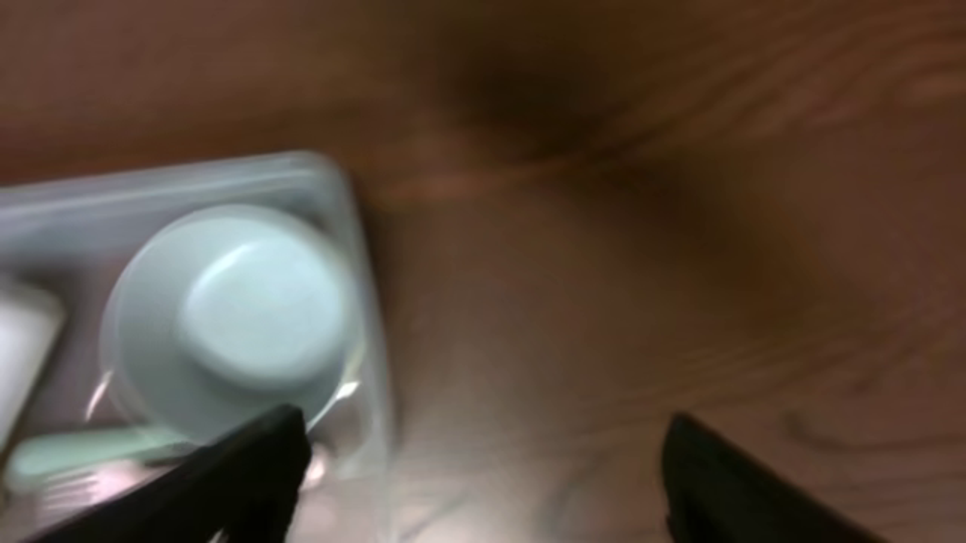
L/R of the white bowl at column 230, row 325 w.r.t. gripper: left
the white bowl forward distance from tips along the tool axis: 168 millimetres
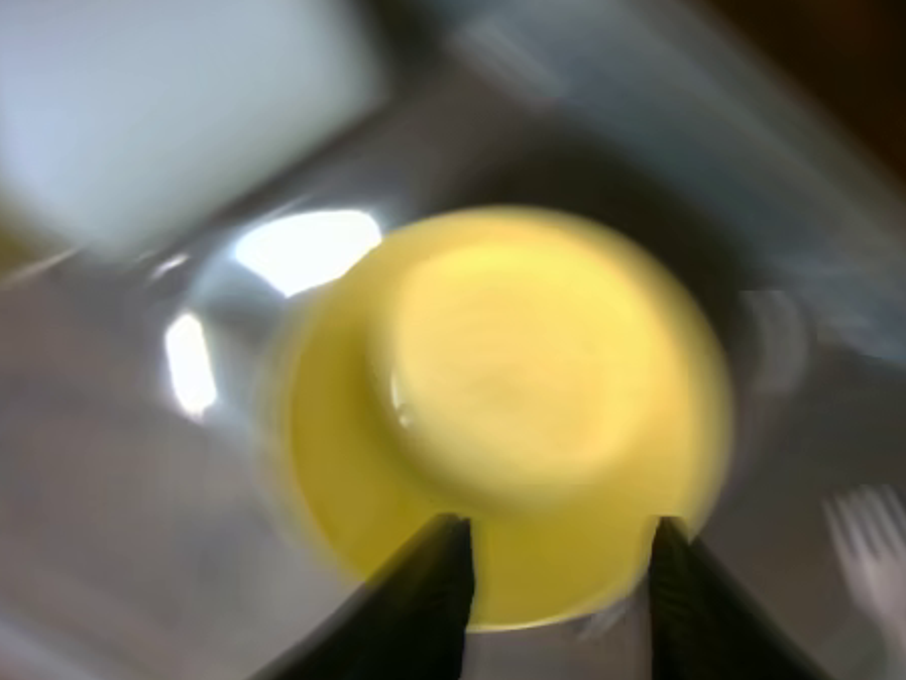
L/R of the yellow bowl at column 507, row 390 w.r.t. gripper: left
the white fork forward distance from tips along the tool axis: 120 millimetres
